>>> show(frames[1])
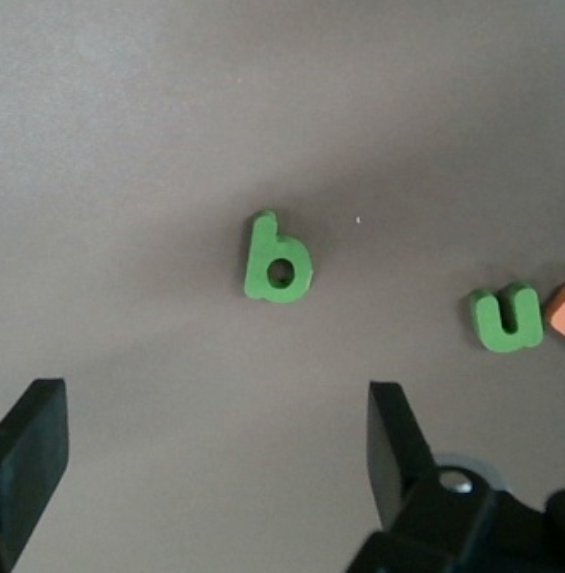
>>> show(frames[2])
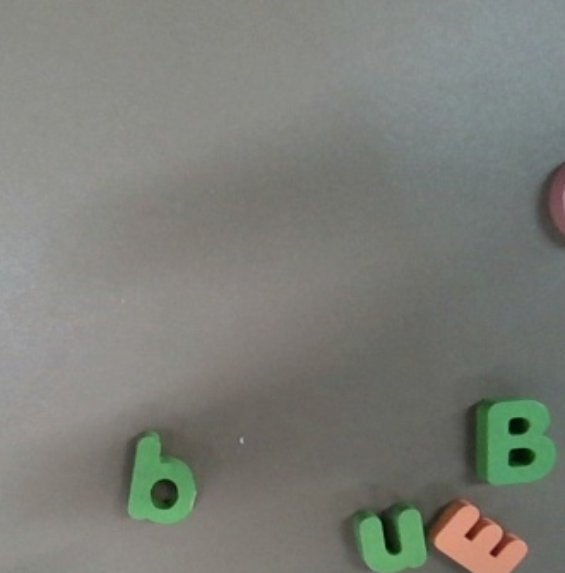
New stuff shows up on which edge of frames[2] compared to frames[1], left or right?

Right

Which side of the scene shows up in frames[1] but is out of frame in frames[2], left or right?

Left

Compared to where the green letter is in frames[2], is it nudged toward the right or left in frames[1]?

Right

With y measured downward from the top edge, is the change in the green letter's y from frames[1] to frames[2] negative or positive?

Positive

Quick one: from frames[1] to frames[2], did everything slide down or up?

Down

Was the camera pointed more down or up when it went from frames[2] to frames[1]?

Down

